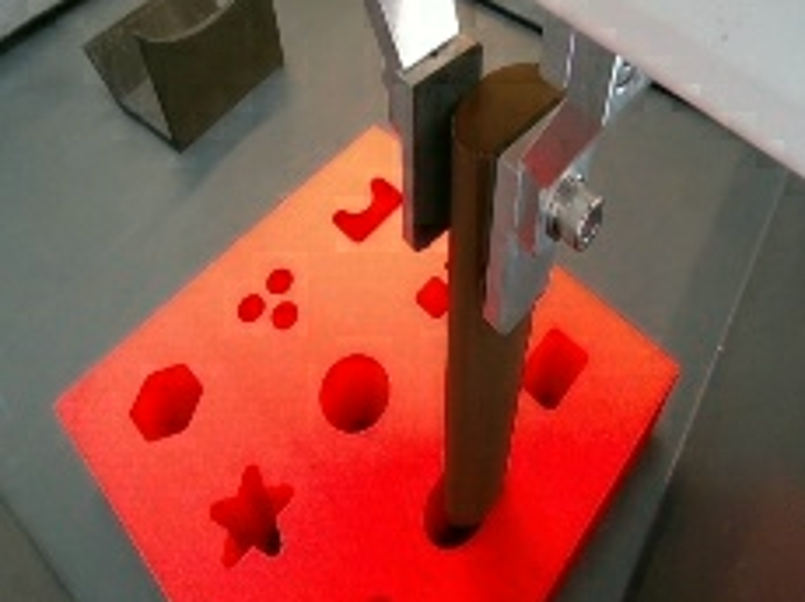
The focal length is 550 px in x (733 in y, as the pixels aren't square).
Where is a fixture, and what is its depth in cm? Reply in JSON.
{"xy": [197, 57], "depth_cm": 42.3}
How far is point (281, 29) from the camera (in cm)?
52.1
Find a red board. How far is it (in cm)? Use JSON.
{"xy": [530, 512], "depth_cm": 24.8}
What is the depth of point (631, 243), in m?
0.39
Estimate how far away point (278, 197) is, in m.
0.42
